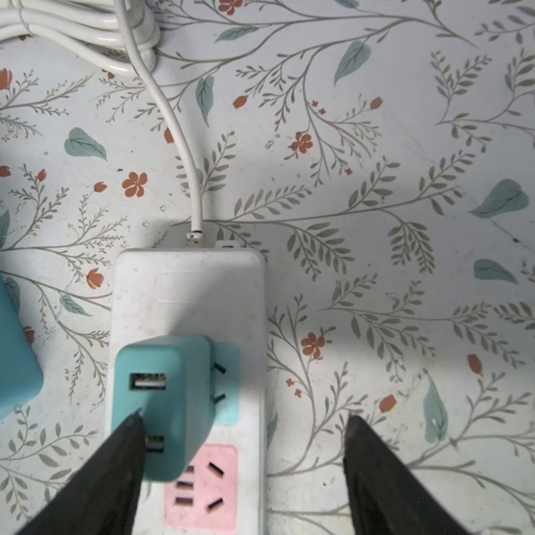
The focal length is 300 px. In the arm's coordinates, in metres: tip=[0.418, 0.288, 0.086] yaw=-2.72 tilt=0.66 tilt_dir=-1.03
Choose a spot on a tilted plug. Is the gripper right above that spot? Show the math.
Tilted plug: pixel (174, 388)
Going straight down, the gripper lands at: (251, 395)
Error right in the image ≈ -0.022 m
Error up in the image ≈ 0.012 m
Image right, in the arm's axes = (cos(yaw), sin(yaw)) = (cos(-2.72), sin(-2.72)) = (-0.912, -0.409)
Image up, in the arm's axes = (-sin(yaw), cos(yaw)) = (0.409, -0.912)
Move = error right × image right + error up × image up = -0.022 × (-0.912, -0.409) + 0.012 × (0.409, -0.912) = (0.025, -0.002) m
New position = tip + move = (0.418, 0.288) + (0.025, -0.002) = (0.443, 0.286) m
Length of the move = √(0.025² + (-0.002)²) = 0.025 m
Lined up (within 0.02 m)? 0.025 ≥ 0.02, so no
